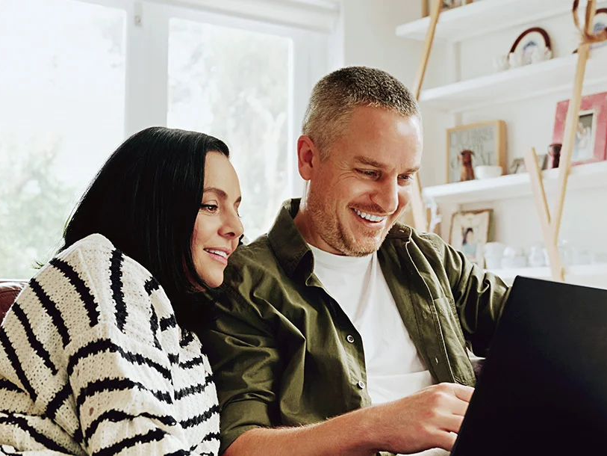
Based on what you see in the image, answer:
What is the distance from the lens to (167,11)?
12.0ft

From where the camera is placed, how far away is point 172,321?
1.30m

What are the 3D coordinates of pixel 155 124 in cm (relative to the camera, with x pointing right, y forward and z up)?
(-48, 372, 34)

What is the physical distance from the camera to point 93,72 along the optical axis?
358 cm

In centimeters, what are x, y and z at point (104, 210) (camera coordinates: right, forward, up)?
(-25, 140, 2)

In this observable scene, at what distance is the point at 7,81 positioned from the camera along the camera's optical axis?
11.3 ft

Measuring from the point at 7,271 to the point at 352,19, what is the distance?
1445mm

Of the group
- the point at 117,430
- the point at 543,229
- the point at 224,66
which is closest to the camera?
the point at 117,430

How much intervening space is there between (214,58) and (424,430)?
2.70 meters

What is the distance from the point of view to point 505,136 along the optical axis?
12.2 feet

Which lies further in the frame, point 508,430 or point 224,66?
point 224,66

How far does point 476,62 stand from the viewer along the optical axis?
384cm

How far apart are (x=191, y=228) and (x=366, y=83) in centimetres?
43

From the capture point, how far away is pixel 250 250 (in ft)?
5.32

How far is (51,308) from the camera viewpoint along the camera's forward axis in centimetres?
123

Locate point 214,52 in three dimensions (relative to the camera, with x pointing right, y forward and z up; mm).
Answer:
(-297, 3791, 587)

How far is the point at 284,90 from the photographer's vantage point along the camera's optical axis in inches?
155

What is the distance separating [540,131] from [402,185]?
200cm

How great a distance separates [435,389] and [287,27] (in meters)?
2.74

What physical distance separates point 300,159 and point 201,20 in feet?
6.96

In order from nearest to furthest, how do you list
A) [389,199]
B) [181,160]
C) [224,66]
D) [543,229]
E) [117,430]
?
[117,430], [181,160], [389,199], [543,229], [224,66]

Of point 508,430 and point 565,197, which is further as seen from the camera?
point 565,197

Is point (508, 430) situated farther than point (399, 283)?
No
